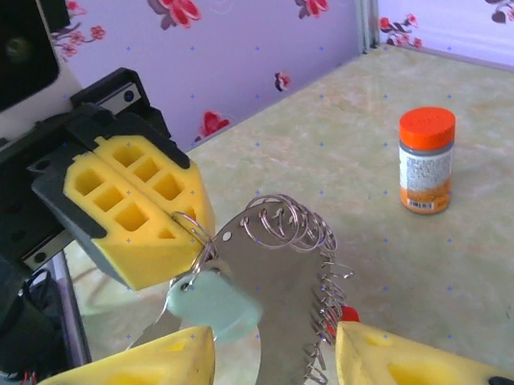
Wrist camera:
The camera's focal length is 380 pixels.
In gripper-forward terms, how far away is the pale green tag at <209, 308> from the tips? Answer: The forward distance from the fingertips along the approach axis to the pale green tag at <209, 308> is 2.0 inches.
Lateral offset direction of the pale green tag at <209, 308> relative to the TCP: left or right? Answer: Horizontally, the pale green tag at <209, 308> is offset from the gripper to the left.
